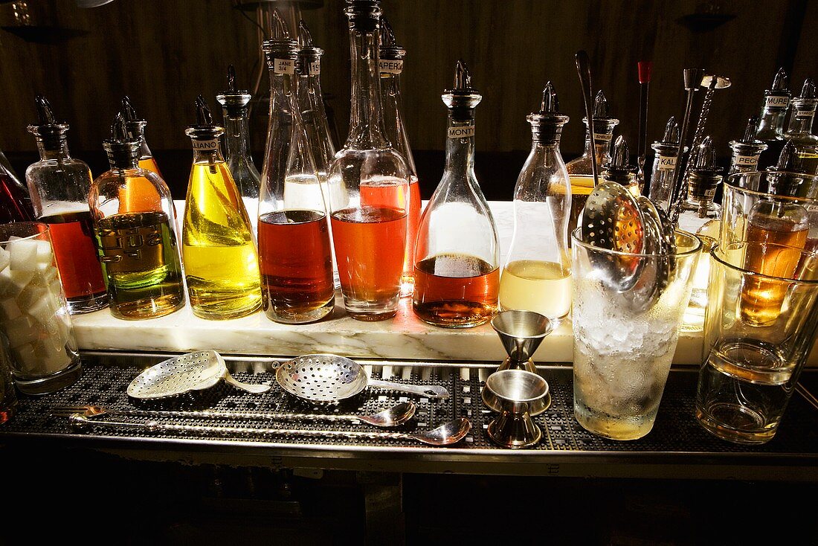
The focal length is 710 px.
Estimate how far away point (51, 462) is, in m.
0.514
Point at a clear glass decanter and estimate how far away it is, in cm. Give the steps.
Pixel: (456, 227)
Endpoints: (454, 326), (461, 60)
Apparent span = √((461 - 454)² + (326 - 60)²) = 266 px
True span ≈ 22.5 cm
Distance from the camera = focal length · true span / apparent span = 710 · 22.5 / 266 = 60.1 cm
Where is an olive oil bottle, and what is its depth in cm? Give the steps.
Pixel: (216, 230)
Endpoints: (199, 95), (227, 318)
Apparent span = √((227 - 199)² + (318 - 95)²) = 225 px
True span ≈ 19.5 cm
Distance from the camera = focal length · true span / apparent span = 710 · 19.5 / 225 = 61.5 cm
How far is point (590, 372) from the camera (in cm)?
49.8
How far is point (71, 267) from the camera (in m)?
0.619
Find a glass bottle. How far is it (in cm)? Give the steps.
Pixel: (291, 203)
Endpoints: (276, 14), (297, 323)
Apparent span = √((297 - 276)² + (323 - 14)²) = 310 px
True span ≈ 26.4 cm
Distance from the camera = focal length · true span / apparent span = 710 · 26.4 / 310 = 60.5 cm
